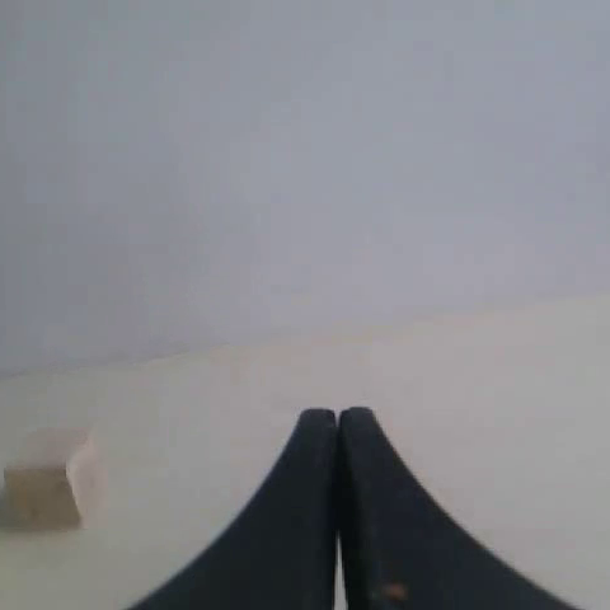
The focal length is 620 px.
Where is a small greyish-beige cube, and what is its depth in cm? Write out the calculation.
Location: (54, 479)
Opposite edges: (54, 428), (54, 528)
Apparent span = 528 - 428 = 100 px
Actual span ≈ 7.1 cm
Distance from the camera = focal length * actual span / apparent span = 620 * 7.1 / 100 = 44.0 cm
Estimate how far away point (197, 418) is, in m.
0.564
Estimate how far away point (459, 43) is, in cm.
60.4
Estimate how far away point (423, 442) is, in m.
0.489
